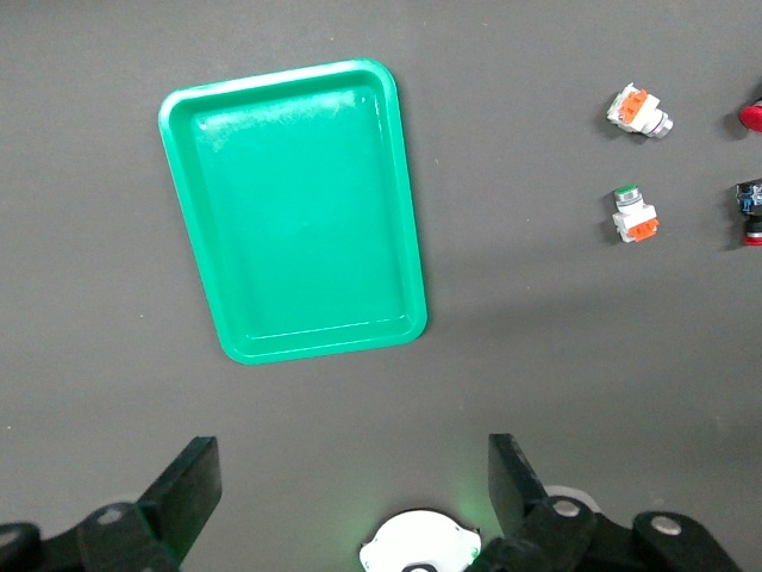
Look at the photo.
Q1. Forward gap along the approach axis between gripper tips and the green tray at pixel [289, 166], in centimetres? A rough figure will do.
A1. 39 centimetres

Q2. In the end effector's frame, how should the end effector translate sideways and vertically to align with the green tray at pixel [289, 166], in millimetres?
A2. left by 102 millimetres, then up by 175 millimetres

